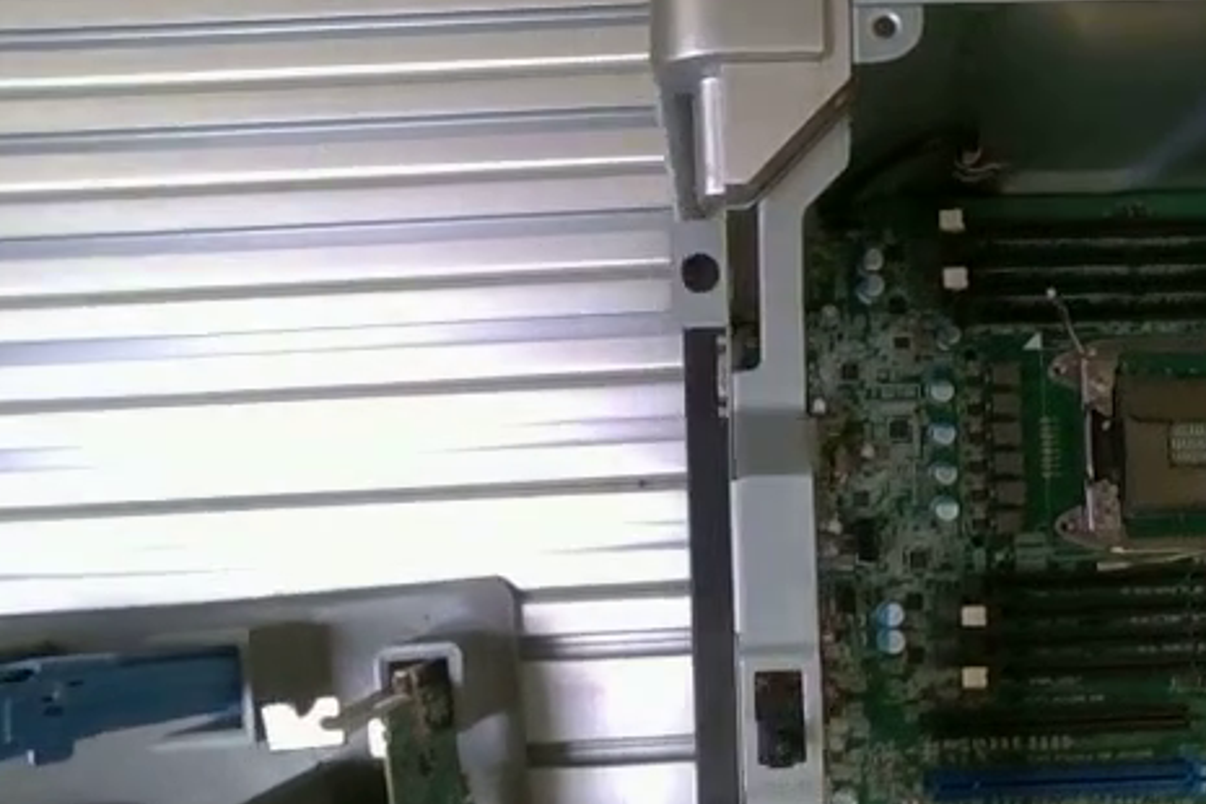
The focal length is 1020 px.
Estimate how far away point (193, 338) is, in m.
0.385
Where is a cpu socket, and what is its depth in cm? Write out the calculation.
Position in the image: (1199, 424)
Endpoints: (1183, 341), (1190, 551)
Apparent size = √((1190 - 1183)² + (551 - 341)²) = 210 px
True size ≈ 7.5 cm
Depth = focal length · true size / apparent size = 1020 · 7.5 / 210 = 36.4 cm
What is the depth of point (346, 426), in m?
0.384
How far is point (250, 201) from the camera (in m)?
0.387
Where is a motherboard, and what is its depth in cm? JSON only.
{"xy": [1199, 475], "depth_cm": 35.7}
